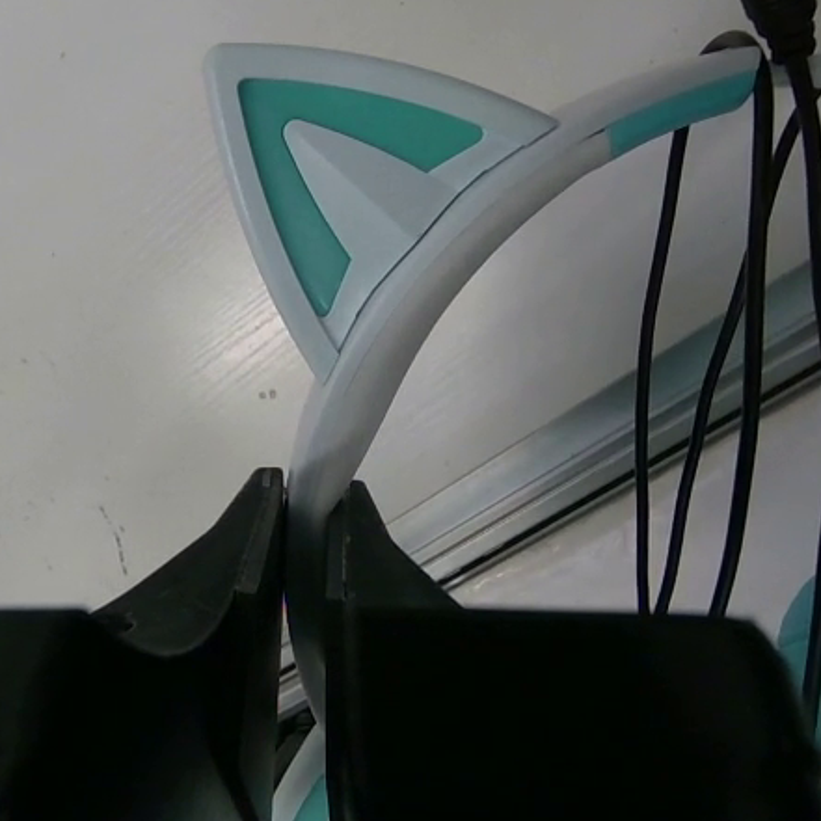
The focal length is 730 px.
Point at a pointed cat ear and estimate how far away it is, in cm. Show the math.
Pixel: (347, 149)
Opposite edges: (217, 49), (422, 236)
Apparent size = √((422 − 217)² + (236 − 49)²) = 277 px
Physical size ≈ 4.1 cm
Distance = focal length × physical size ÷ apparent size = 730 × 4.1 ÷ 277 = 10.8 cm
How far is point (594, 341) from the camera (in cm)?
30.3
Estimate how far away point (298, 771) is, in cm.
34.1
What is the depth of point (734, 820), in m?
0.029
